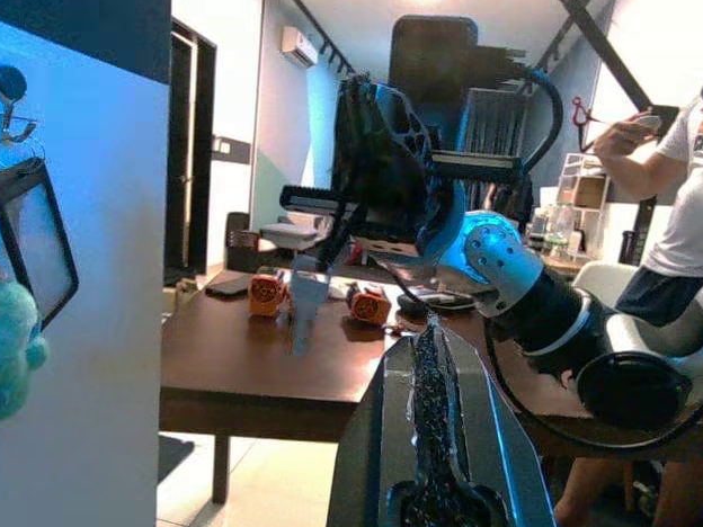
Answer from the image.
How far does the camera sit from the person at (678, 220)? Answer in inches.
In camera coordinates, the person at (678, 220) has a depth of 40.4 in.
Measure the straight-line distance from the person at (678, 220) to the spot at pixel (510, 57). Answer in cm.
The real-world distance between the person at (678, 220) and the spot at pixel (510, 57) is approximately 102.8 cm.
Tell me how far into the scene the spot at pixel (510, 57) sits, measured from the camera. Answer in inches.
The spot at pixel (510, 57) has a depth from the camera of 9.5 in.
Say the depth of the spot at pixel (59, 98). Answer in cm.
The spot at pixel (59, 98) has a depth from the camera of 30.7 cm.
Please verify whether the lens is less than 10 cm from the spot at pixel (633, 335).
Nope.
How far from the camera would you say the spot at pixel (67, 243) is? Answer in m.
Measured from the camera, the spot at pixel (67, 243) is 0.323 m away.
